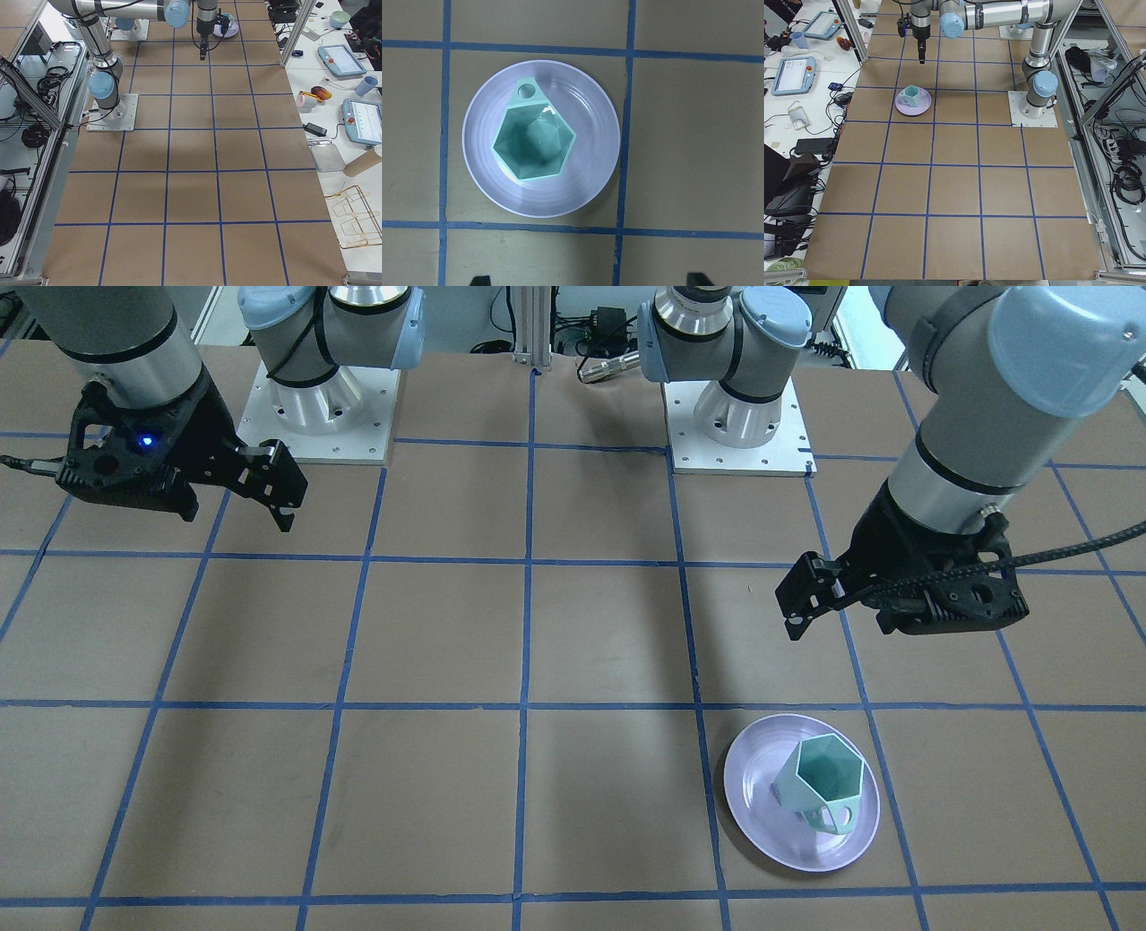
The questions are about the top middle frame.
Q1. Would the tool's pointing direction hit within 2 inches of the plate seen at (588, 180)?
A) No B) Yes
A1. B)

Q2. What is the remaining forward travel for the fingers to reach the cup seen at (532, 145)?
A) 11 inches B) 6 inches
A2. A)

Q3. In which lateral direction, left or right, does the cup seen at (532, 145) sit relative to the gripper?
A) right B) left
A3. B)

